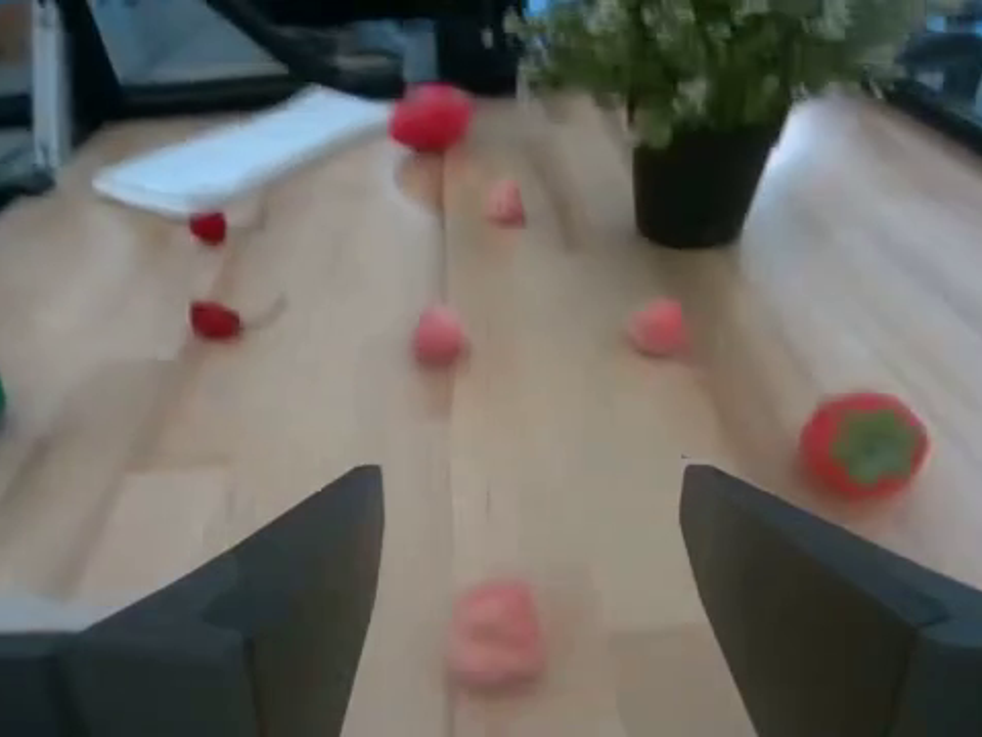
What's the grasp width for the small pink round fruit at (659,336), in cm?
2.5 cm

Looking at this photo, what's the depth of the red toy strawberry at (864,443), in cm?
22.5 cm

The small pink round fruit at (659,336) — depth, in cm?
31.1 cm

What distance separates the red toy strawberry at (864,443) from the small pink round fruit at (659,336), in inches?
4.2 in

